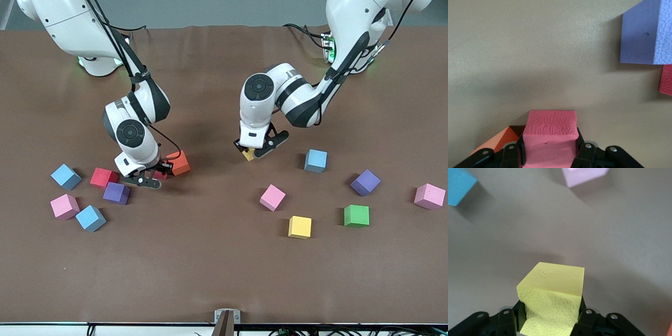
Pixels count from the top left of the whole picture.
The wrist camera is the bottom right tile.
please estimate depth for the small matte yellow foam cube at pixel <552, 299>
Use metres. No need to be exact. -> Roughly 0.12 metres from the viewpoint.
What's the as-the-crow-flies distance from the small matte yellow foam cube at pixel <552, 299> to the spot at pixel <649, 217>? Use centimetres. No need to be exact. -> Just about 20 centimetres.
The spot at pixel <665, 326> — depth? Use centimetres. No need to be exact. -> I'd estimate 25 centimetres.
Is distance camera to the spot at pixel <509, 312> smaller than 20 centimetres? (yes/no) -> yes
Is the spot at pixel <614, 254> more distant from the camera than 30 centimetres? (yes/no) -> no
